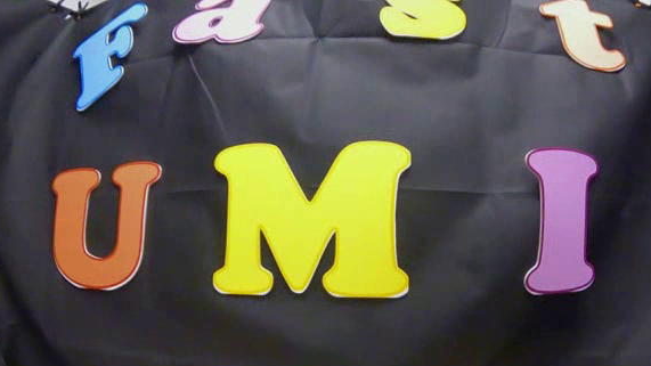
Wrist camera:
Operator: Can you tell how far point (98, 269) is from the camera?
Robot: 0.639 metres
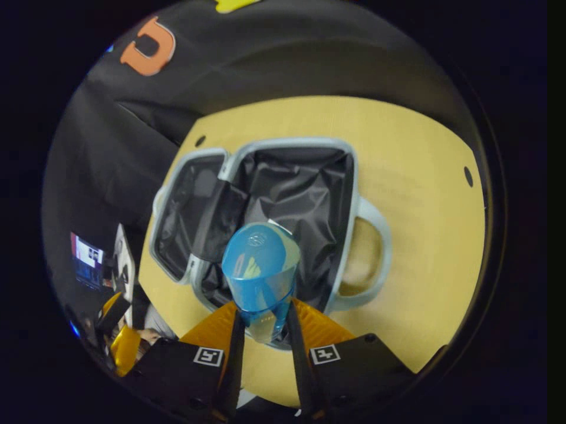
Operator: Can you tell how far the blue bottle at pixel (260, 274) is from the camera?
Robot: 0.078 metres
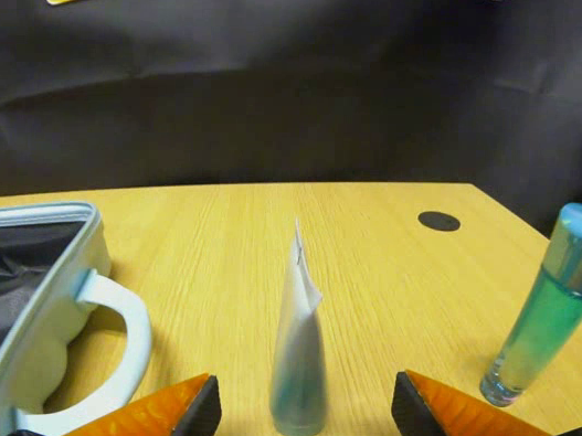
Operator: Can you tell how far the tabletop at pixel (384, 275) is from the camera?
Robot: 0.302 metres
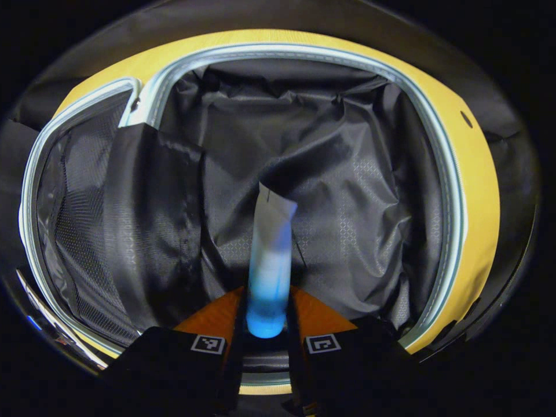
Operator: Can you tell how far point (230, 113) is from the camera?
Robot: 0.151 metres
